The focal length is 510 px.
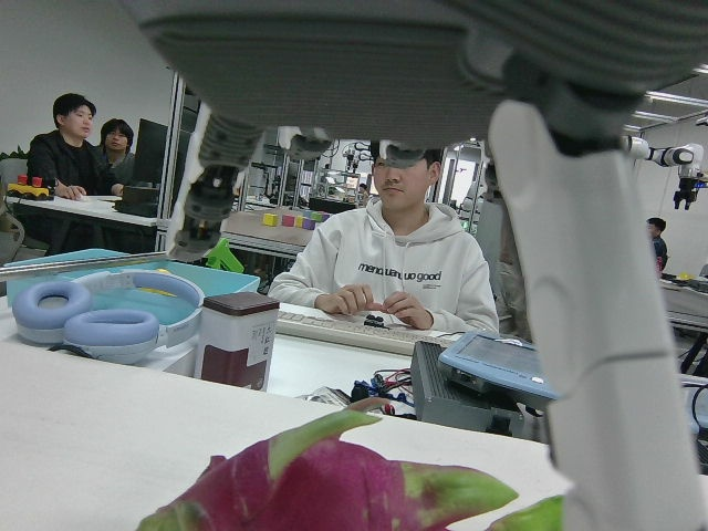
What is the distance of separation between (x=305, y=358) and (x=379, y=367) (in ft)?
0.37

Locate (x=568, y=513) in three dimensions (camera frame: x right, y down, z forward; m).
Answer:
(0.032, 0.038, 0.078)

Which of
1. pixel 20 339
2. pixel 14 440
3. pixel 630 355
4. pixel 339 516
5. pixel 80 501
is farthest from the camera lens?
pixel 20 339

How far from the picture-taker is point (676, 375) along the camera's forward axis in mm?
68

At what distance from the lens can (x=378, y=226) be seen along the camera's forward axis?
1114mm

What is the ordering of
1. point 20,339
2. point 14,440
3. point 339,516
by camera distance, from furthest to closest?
point 20,339, point 14,440, point 339,516

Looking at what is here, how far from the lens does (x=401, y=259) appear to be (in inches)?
43.06

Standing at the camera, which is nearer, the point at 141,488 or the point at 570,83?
the point at 570,83

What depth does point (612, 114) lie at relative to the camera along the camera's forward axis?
68mm

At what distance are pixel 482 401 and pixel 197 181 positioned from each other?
43.7cm

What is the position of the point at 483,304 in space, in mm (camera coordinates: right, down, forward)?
(272, 88, 1085)

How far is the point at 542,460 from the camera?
1.161 ft

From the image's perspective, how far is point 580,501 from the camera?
0.07 m

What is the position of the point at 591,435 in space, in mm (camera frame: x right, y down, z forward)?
(33, 24, 71)

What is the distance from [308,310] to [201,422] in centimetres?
64.2

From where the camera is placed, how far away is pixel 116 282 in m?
0.60

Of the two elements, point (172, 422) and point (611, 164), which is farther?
point (172, 422)

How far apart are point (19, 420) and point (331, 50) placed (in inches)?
13.96

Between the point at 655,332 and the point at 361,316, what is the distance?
0.93 metres

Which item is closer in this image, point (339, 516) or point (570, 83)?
point (570, 83)

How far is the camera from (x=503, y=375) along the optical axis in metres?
0.54

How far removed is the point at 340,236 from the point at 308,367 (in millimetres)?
447

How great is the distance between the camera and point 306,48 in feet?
0.26
